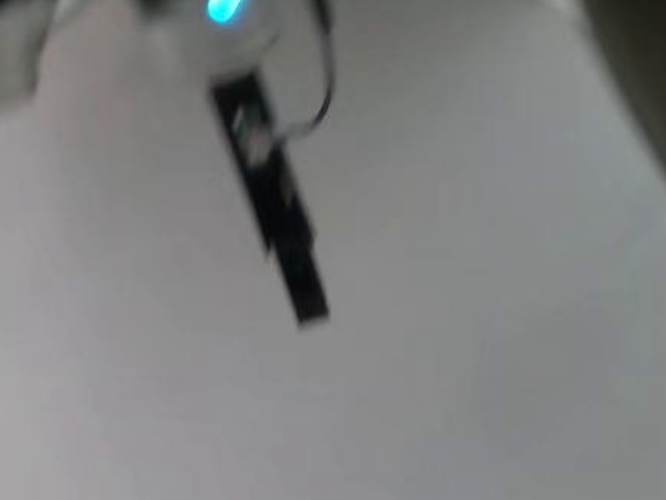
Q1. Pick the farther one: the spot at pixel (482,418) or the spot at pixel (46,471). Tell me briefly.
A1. The spot at pixel (46,471), I'd say.

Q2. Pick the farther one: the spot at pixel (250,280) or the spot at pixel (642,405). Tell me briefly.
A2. The spot at pixel (250,280), I'd say.

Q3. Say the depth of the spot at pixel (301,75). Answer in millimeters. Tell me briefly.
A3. Approximately 733 mm.

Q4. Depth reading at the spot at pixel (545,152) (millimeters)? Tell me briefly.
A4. About 639 mm from the camera.

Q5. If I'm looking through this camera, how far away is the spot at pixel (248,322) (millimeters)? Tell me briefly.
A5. Close to 675 mm.

